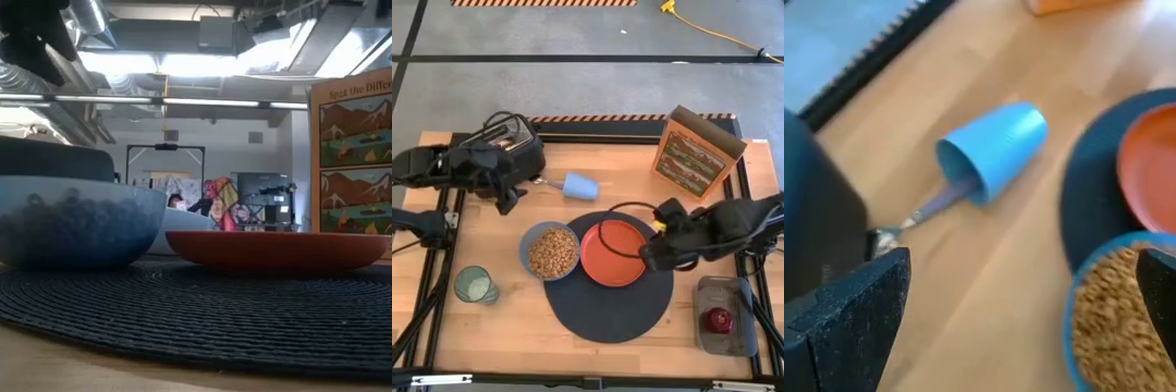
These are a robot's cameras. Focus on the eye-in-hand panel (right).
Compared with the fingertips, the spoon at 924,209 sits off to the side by 8.0 centimetres left.
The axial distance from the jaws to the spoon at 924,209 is 24.9 centimetres.
